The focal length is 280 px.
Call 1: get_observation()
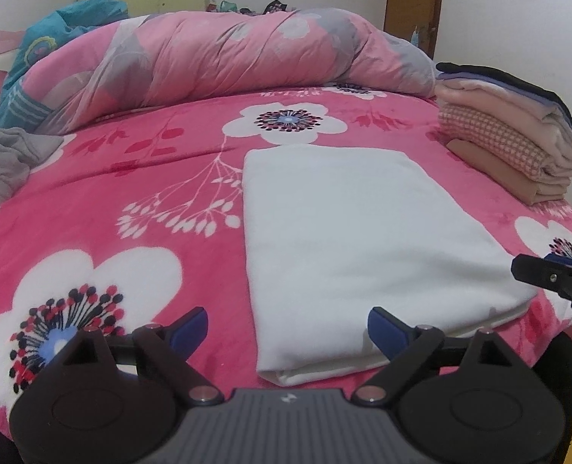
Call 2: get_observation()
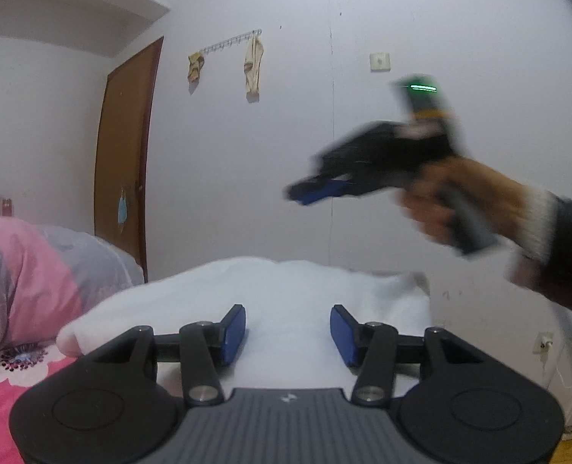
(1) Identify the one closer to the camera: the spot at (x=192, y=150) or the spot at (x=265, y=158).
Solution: spot at (x=265, y=158)
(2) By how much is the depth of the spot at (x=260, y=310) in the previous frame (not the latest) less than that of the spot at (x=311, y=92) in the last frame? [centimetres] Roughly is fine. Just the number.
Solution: 95
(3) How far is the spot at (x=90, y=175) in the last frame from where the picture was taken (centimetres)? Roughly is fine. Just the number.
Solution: 207
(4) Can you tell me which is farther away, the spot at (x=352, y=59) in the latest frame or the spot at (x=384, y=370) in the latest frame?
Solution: spot at (x=352, y=59) in the latest frame
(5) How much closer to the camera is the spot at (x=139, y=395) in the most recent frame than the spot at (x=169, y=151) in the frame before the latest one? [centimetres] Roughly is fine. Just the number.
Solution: 39
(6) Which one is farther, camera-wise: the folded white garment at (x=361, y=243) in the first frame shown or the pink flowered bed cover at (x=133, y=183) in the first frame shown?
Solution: pink flowered bed cover
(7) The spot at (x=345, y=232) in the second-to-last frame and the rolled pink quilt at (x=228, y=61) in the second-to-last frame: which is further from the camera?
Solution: rolled pink quilt at (x=228, y=61) in the second-to-last frame
